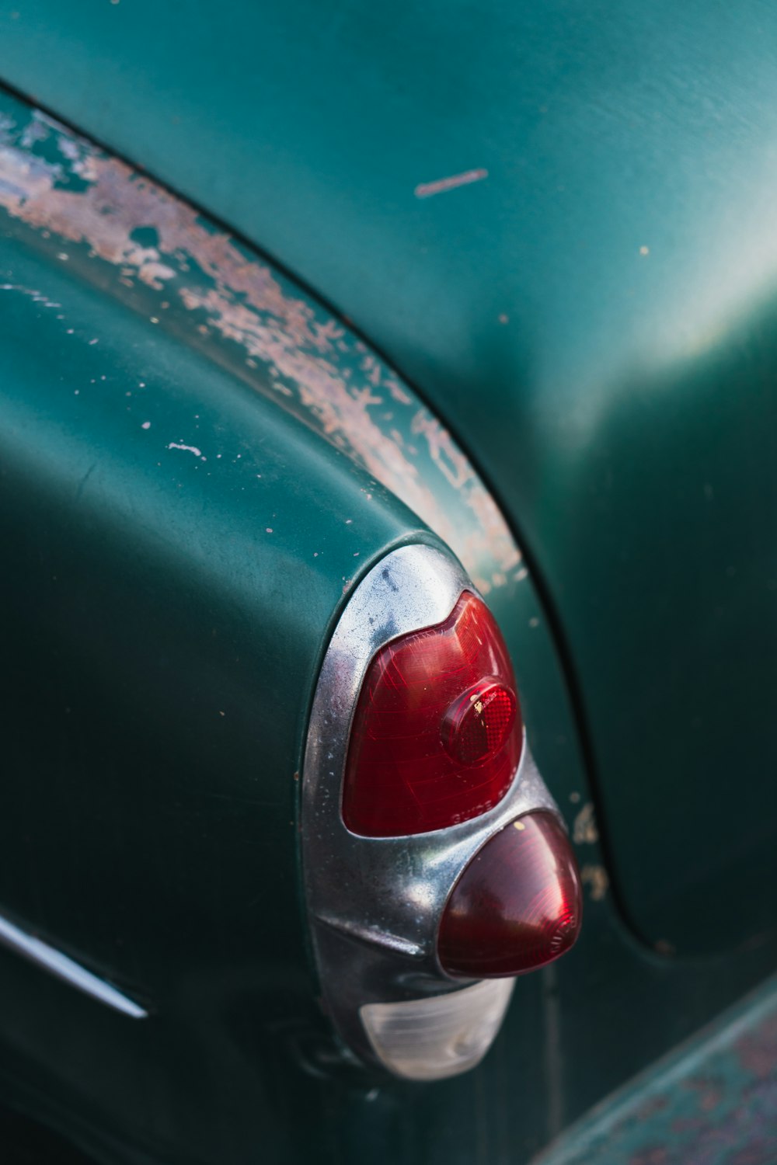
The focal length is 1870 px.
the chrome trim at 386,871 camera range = 90.0 cm.
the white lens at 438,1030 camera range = 97.1 cm.
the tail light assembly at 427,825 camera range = 89.8 cm.
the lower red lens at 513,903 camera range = 90.5 cm.
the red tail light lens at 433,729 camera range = 88.8 cm.
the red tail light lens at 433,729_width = 8.1 cm.
